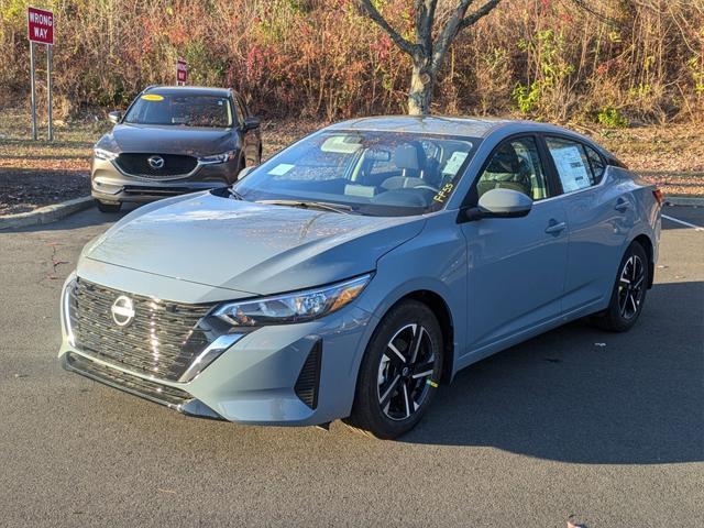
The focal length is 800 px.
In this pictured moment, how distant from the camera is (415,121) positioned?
5547mm

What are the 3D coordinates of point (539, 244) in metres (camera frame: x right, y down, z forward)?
(1.19, -0.12, 5.08)

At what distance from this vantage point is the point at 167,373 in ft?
12.2

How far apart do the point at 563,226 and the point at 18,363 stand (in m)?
3.66

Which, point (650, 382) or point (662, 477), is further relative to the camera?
point (650, 382)

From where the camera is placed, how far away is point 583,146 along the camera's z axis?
19.9 ft

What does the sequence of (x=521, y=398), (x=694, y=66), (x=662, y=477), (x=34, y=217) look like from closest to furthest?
(x=662, y=477) < (x=521, y=398) < (x=34, y=217) < (x=694, y=66)

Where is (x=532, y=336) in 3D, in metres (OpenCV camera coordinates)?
(1.19, 0.47, 5.25)

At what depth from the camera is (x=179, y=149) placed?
10.1m

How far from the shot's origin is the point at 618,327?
6.27 m

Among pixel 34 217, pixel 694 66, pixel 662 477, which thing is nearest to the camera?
pixel 662 477

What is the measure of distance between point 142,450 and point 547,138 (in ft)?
11.3

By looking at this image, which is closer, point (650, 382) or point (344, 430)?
point (344, 430)

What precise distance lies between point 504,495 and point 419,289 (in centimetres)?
109

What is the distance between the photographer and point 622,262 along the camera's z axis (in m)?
6.18

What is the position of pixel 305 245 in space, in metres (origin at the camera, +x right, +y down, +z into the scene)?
(-0.23, -0.09, 3.95)

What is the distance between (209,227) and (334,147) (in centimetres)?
143

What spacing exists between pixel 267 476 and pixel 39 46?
2261cm

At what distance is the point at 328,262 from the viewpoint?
3.79 meters

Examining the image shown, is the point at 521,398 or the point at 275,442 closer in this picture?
the point at 275,442

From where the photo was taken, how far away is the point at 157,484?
360 centimetres

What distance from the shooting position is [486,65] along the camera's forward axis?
2203 cm

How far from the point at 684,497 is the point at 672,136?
1807 centimetres
